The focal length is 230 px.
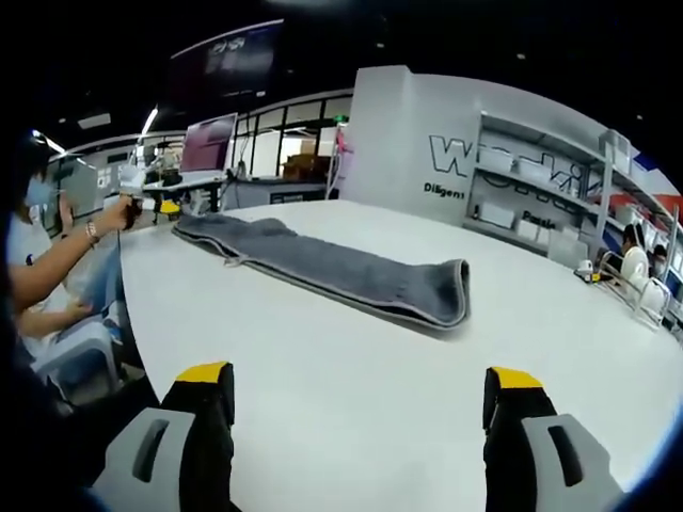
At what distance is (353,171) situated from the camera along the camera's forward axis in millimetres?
2833

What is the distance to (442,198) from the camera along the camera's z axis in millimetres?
2538

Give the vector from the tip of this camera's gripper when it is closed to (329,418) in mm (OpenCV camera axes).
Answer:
(-29, 57, 9)

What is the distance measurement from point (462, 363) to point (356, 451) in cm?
14.6

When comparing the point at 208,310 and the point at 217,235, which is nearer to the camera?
the point at 208,310

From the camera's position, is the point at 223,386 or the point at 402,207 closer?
the point at 223,386

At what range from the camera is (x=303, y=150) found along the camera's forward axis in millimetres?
3893

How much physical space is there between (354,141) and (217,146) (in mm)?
2445

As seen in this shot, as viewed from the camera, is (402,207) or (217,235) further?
(402,207)

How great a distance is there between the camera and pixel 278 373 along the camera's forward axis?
0.169 meters

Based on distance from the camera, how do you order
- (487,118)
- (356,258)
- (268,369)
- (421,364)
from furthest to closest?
(487,118), (356,258), (421,364), (268,369)

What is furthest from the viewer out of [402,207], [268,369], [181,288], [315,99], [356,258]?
[315,99]

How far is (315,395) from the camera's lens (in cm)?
15.5

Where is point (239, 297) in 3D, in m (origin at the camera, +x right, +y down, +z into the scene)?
(-0.148, 0.041, 0.264)

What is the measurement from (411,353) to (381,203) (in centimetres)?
281.7

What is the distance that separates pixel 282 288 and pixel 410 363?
7.62 inches

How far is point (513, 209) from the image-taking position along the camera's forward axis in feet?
6.924

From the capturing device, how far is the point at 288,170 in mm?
2945

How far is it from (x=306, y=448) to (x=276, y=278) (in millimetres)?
251

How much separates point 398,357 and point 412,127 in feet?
9.703

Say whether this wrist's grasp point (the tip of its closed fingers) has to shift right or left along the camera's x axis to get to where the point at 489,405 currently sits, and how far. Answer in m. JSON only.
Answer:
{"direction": "right", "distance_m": 0.049}

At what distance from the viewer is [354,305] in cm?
28.6

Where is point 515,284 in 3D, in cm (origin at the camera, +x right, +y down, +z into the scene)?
(38.3, 4.5, 43.3)

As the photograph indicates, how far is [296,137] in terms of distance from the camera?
3.879m

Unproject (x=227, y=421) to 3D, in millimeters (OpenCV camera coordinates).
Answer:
(-52, 65, 66)

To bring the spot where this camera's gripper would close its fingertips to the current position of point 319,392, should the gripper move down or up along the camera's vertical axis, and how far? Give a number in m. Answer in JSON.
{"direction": "down", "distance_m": 0.046}

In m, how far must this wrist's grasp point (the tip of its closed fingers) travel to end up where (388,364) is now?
0.083
